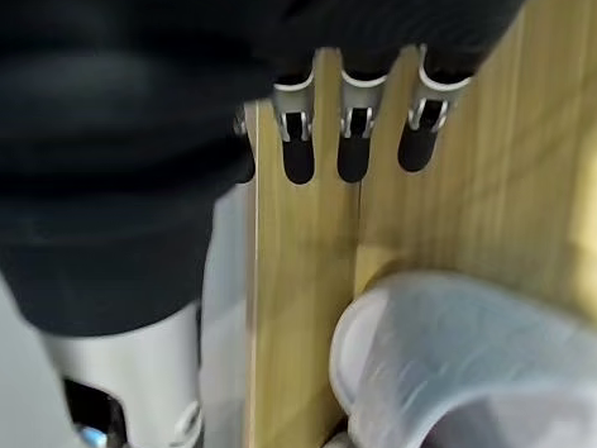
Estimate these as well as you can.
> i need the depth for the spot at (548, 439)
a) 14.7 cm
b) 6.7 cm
a
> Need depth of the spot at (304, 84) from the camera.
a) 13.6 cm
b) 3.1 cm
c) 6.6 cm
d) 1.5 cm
a
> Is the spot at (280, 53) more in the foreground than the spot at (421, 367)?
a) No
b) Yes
b
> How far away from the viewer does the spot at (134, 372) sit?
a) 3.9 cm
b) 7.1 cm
b
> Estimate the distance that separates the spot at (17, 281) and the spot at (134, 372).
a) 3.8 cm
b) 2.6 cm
b
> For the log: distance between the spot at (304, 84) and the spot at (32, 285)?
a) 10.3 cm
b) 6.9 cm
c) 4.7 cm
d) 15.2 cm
a
